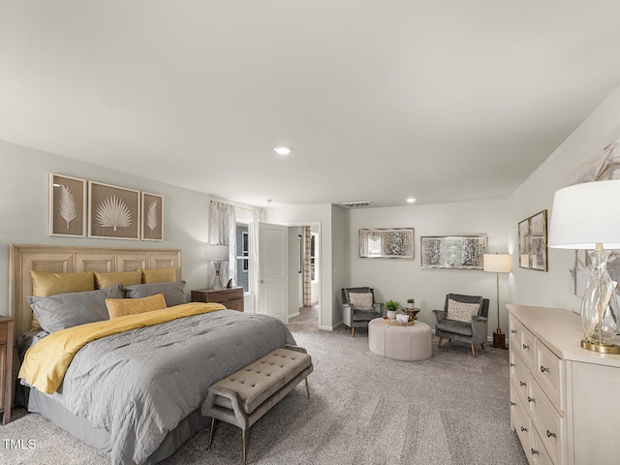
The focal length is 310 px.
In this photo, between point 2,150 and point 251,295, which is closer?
point 2,150

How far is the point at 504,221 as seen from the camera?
216 inches

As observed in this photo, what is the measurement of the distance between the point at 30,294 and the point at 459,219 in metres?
6.28

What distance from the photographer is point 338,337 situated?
5484mm

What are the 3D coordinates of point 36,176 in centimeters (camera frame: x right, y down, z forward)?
(-275, -56, 311)

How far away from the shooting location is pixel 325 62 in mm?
1592

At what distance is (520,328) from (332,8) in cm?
238

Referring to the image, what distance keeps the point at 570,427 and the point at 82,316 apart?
11.9ft

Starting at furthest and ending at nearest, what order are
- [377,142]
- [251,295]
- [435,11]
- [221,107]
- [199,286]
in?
[251,295], [199,286], [377,142], [221,107], [435,11]

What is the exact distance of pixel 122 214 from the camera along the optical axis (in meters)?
3.88

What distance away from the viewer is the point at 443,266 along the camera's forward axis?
589 centimetres

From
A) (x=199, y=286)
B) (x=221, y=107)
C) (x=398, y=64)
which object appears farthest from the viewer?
(x=199, y=286)

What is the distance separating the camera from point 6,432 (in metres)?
2.50

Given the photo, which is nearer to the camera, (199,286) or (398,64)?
(398,64)

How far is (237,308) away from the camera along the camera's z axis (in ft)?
16.7

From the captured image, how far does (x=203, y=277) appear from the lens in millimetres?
5109

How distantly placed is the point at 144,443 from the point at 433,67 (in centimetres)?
281

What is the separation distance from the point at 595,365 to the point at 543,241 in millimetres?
2151

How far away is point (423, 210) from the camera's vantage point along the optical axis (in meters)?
6.17

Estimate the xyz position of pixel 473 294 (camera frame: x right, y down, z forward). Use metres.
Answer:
(2.99, 1.13, 5.68)

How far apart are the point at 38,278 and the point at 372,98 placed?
3437 millimetres

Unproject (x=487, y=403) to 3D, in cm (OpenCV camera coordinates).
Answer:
(177, 170, 308)

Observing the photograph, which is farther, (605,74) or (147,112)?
(147,112)
